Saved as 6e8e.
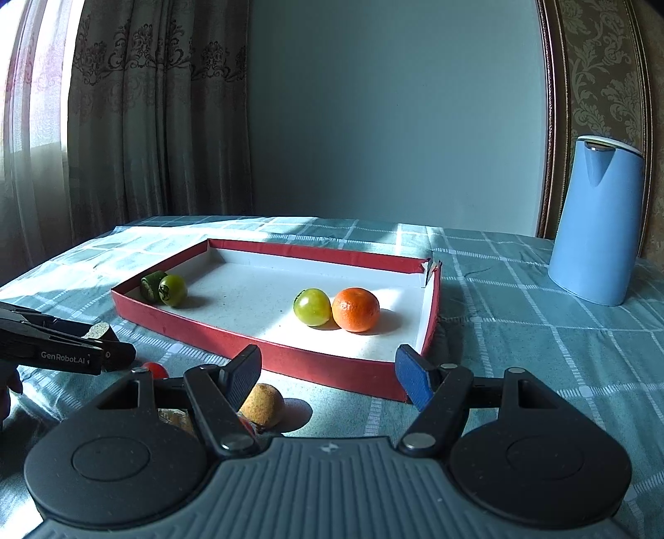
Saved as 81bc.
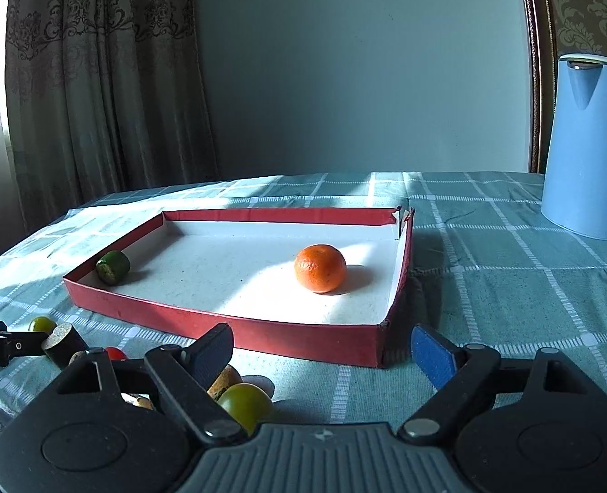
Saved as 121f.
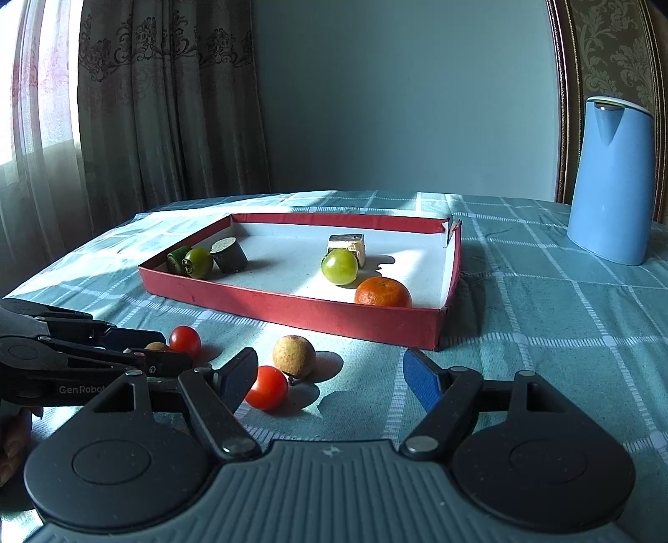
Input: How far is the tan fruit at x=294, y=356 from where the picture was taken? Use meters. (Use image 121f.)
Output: 0.189 m
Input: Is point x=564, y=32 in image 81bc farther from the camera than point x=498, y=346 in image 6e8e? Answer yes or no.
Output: yes
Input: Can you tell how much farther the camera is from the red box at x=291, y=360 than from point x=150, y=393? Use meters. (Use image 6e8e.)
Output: 0.143 m
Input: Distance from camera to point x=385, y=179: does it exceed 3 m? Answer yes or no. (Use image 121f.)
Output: no
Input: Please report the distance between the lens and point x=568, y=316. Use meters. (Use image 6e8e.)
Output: 0.287 m
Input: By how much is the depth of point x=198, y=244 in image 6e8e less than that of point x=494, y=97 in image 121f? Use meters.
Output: 0.388 m
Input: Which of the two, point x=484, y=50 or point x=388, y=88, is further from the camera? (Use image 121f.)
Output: point x=388, y=88
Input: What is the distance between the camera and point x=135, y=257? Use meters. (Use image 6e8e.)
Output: 0.463 m
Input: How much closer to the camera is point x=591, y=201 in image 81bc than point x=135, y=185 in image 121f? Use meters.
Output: 0.578 m
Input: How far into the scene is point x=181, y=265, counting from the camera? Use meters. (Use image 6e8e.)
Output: 0.384 m
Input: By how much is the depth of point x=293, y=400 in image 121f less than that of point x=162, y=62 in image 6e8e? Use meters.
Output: 0.631 m
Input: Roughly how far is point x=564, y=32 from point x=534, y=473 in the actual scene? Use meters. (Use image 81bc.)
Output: 1.044 m
